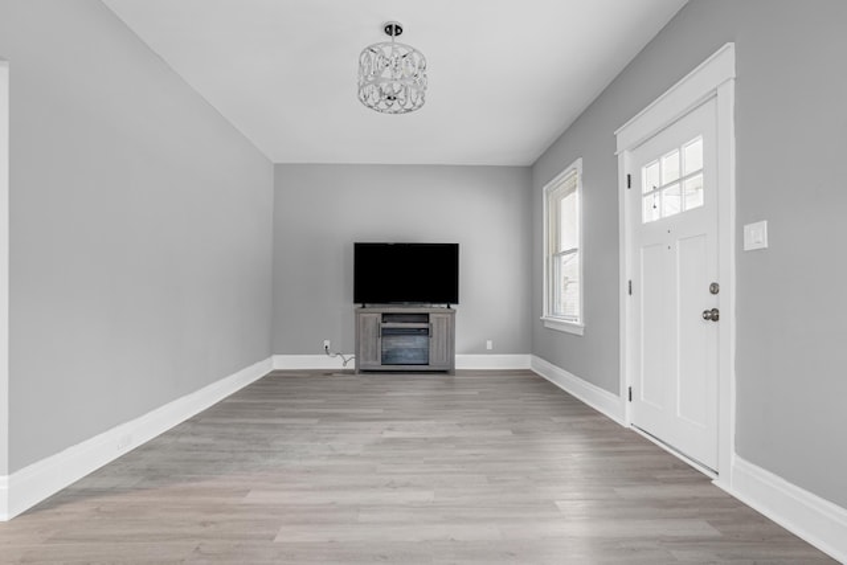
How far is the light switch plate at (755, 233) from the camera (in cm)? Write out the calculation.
Endpoints: (755, 222), (755, 250)
True size: about 12.3 cm
Size in pixels = 250 - 222 = 28 px
Focal length: about 440 px
Depth = focal length * true size / size in pixels = 440 * 12.3 / 28 = 193.3 cm
